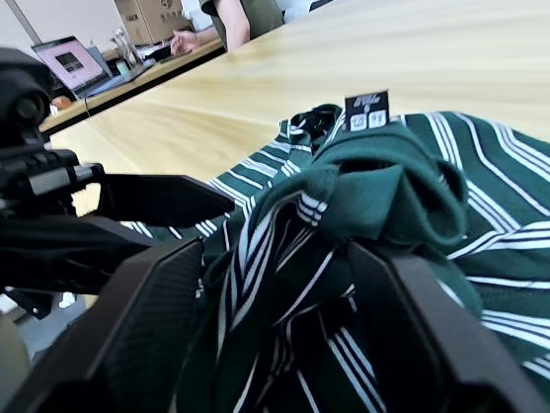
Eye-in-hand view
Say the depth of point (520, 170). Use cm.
15.5

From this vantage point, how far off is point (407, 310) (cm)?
6.1

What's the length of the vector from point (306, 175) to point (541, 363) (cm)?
9.5

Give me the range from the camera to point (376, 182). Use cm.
9.1

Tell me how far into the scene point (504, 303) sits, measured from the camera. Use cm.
11.1

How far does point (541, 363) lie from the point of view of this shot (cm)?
9.2

